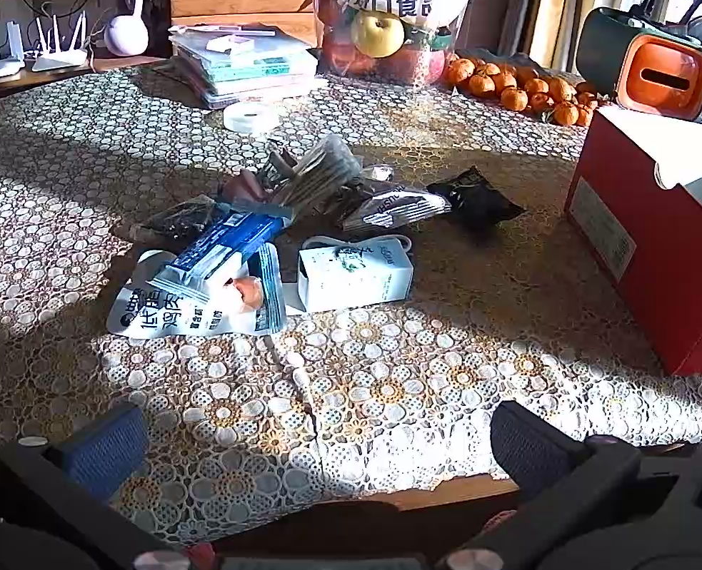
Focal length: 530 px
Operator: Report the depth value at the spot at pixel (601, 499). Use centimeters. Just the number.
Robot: 7.4
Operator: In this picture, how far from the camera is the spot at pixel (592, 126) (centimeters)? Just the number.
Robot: 41.5
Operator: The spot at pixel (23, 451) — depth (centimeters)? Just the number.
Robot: 8.1
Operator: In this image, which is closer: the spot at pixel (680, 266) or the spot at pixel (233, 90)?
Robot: spot at pixel (680, 266)
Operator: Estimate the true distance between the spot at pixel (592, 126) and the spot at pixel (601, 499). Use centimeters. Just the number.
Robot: 41.7
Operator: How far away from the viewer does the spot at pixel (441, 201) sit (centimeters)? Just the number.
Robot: 41.7
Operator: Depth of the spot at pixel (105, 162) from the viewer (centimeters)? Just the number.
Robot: 47.6
